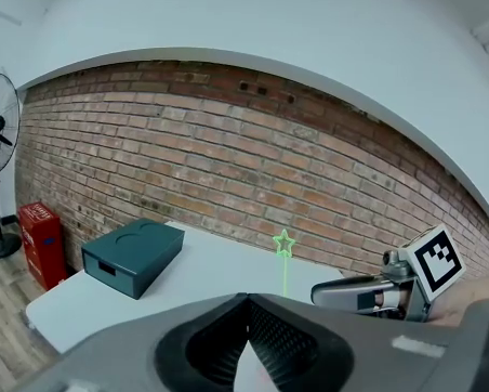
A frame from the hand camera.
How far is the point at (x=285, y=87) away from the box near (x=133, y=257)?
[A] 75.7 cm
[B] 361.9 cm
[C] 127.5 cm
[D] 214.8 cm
A
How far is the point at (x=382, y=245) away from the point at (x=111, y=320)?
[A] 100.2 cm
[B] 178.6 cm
A
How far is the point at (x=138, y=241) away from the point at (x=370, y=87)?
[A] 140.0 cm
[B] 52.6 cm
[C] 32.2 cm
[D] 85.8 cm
D
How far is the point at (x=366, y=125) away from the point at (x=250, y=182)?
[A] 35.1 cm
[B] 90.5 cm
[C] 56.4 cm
C
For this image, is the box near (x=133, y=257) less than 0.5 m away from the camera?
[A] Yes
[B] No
A
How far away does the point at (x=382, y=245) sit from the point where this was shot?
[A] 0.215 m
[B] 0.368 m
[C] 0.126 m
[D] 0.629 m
D
